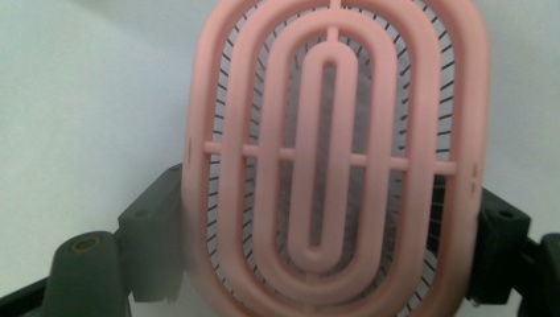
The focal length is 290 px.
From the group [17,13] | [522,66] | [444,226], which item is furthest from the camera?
[17,13]

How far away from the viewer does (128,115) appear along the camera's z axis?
11.4 cm

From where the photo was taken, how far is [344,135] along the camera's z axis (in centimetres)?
7.4

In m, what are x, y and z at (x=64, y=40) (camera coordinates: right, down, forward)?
(-0.089, -0.049, 0.117)

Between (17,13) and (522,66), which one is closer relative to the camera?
(522,66)

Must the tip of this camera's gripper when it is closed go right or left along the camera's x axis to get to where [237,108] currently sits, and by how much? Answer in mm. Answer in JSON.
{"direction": "left", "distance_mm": 19}

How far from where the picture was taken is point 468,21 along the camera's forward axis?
2.76 inches

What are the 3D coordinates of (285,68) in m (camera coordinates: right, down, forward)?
(0.002, -0.022, 0.068)

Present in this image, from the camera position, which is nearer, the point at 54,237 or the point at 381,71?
the point at 381,71

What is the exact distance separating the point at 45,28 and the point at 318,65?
12.2 centimetres

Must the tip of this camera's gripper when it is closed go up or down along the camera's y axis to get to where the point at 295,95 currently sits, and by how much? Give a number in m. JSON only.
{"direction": "up", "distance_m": 0.031}

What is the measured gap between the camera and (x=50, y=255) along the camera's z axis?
0.12 m

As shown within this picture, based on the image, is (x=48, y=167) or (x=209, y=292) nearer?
(x=209, y=292)

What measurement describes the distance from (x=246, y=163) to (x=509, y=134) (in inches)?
3.66

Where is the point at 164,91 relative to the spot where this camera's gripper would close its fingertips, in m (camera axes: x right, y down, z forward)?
(-0.054, -0.035, 0.000)

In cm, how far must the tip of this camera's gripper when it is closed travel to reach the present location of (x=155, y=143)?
6.0

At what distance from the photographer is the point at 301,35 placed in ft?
0.24

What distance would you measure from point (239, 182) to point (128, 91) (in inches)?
3.01

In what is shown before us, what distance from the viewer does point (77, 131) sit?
0.381ft

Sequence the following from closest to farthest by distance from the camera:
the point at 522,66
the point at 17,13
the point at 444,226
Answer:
the point at 444,226, the point at 522,66, the point at 17,13

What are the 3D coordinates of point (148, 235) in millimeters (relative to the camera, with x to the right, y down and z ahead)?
(-29, 17, 63)

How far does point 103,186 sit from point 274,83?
89 mm

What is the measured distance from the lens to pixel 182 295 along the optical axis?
0.11m

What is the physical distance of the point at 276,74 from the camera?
2.67 inches

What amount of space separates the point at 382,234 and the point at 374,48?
0.05m

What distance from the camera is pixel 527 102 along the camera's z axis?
9.8 centimetres

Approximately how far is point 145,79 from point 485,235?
0.396 ft
